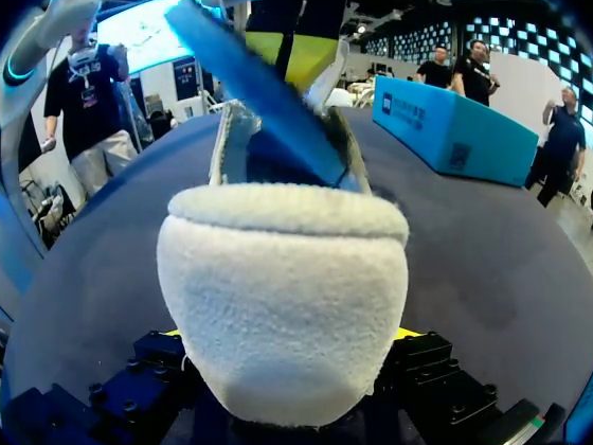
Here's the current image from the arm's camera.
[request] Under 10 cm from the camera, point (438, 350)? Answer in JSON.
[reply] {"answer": true}
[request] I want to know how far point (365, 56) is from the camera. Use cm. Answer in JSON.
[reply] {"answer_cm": 465.5}
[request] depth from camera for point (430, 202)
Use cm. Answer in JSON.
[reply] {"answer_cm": 24.5}
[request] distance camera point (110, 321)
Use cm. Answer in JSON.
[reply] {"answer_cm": 12.3}
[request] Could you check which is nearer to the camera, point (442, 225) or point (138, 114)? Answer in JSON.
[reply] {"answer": "point (442, 225)"}
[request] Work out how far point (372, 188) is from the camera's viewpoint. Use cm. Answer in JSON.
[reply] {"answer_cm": 26.8}
